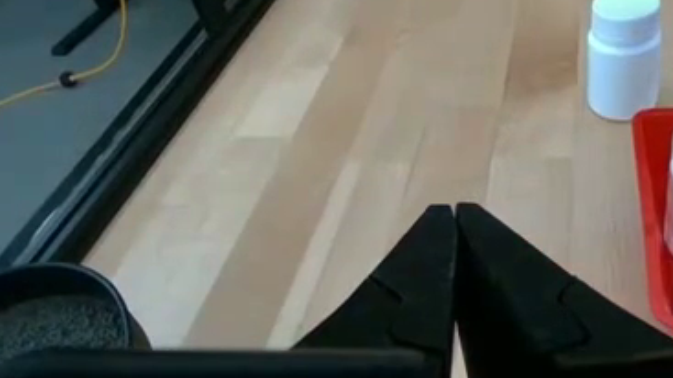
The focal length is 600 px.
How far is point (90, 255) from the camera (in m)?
0.351
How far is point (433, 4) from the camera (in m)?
0.492
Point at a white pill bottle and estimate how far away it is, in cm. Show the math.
Pixel: (626, 6)
Endpoints: (587, 54), (659, 54)
Apparent span = 659 - 587 = 72 px
Real span ≈ 3.7 cm
Distance = focal length × real span / apparent span = 600 × 3.7 / 72 = 30.8 cm
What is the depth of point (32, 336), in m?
0.210
